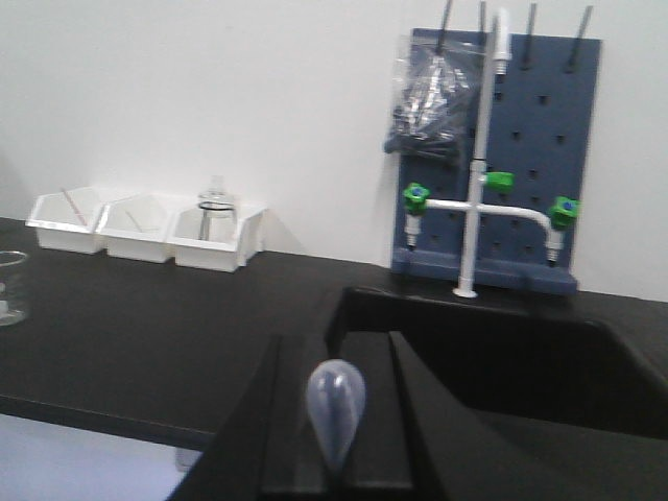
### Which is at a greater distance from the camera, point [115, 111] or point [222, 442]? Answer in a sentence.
The more distant is point [115, 111].

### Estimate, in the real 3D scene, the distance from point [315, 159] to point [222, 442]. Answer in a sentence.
It comes to 120.2 centimeters.

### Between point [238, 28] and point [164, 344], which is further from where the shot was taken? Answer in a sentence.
That would be point [238, 28].

